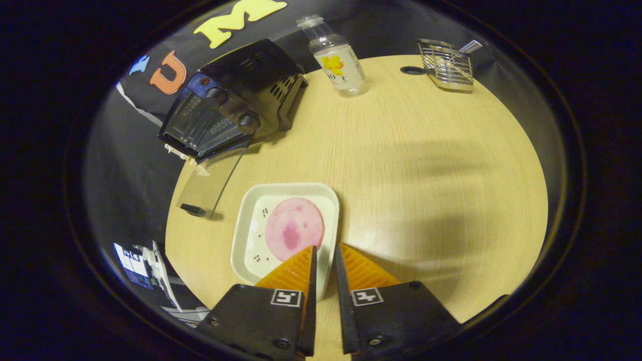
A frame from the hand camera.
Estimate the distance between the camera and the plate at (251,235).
18.8 centimetres
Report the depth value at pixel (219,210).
25.7 centimetres
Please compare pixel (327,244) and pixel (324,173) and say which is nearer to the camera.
Pixel (327,244)
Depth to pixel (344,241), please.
14.5 centimetres
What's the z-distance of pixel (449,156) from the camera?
13.1 centimetres
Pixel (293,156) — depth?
22.6 centimetres
